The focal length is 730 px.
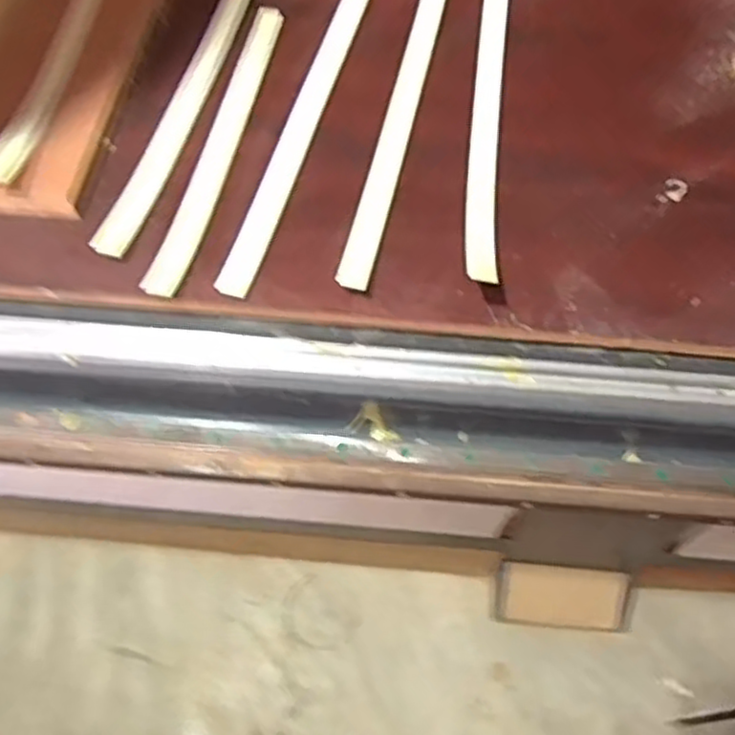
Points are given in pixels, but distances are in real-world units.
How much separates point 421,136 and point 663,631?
90.6 cm

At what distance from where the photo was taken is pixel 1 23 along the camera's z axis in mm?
747

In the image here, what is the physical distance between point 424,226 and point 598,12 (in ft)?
1.225

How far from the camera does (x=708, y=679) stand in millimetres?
1179

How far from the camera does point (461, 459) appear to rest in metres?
0.694

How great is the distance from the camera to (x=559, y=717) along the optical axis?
3.674 feet

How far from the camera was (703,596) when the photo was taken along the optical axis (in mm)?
1186

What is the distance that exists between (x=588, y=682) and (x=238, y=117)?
38.03 inches

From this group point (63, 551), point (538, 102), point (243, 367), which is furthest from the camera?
point (63, 551)

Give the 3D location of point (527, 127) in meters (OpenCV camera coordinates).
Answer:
(0.160, -0.241, 0.722)

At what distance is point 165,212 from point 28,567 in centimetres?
78.8

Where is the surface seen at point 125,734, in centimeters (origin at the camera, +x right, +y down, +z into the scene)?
(-35.6, 53.9, 110.2)

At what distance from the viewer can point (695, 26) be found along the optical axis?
806 mm

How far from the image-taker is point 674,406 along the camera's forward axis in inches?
25.96

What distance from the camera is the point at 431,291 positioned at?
628 millimetres

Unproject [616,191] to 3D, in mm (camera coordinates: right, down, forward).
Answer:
(239, -169, 691)

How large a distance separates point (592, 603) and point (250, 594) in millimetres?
544

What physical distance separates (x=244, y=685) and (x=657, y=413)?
31.55 inches

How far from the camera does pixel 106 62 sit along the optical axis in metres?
0.745

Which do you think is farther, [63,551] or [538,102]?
[63,551]

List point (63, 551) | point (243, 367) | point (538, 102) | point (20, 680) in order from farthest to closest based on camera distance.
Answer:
point (63, 551)
point (20, 680)
point (538, 102)
point (243, 367)

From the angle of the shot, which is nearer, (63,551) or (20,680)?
(20,680)
